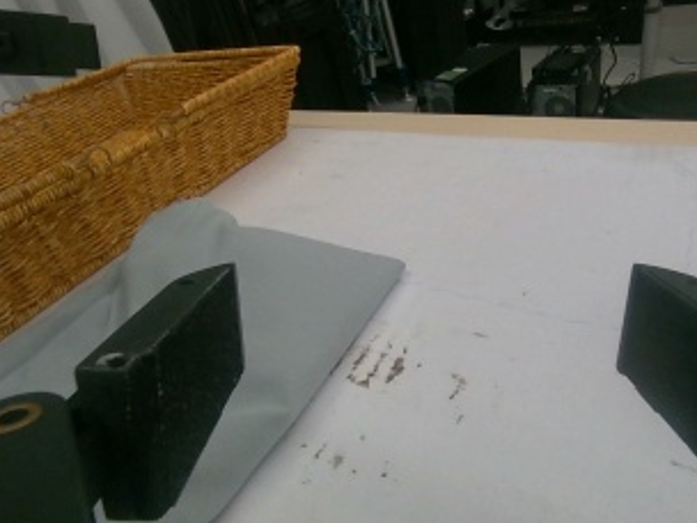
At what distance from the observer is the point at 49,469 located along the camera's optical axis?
0.175ft

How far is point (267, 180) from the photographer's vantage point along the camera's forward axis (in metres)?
0.477

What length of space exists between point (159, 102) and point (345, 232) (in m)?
0.428

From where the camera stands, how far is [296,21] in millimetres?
1835

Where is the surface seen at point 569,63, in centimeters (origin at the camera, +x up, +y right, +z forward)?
(58.6, 65.4, 142.2)

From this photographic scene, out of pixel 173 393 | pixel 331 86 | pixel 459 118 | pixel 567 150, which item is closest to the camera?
pixel 173 393

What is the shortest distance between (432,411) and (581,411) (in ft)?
0.212

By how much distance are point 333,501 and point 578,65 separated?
1.539 meters

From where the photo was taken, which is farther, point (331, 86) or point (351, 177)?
point (331, 86)

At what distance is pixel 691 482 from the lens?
17.3 cm

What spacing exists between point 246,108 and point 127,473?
0.454 metres

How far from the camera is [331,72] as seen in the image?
208.6 cm

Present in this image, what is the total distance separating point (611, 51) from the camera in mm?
2307

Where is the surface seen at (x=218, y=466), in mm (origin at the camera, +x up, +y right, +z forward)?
(-92, -57, 227)

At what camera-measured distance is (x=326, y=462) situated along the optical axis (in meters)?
0.219

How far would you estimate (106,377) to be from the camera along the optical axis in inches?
2.53

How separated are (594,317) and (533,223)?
0.304ft

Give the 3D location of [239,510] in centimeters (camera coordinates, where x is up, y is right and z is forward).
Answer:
(-10.4, -4.5, 21.1)

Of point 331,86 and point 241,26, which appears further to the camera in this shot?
point 331,86

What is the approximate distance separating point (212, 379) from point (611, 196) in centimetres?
31.8

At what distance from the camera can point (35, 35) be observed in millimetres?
226

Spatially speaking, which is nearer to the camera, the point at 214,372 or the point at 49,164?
the point at 214,372

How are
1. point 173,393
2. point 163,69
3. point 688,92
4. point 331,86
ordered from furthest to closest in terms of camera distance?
point 331,86 > point 688,92 > point 163,69 > point 173,393
